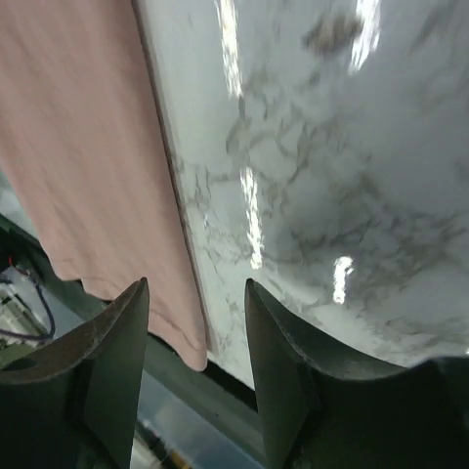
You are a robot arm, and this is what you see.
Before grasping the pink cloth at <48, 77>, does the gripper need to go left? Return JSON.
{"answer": true}

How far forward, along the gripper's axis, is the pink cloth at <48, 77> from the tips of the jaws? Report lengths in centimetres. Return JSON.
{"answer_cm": 9.3}

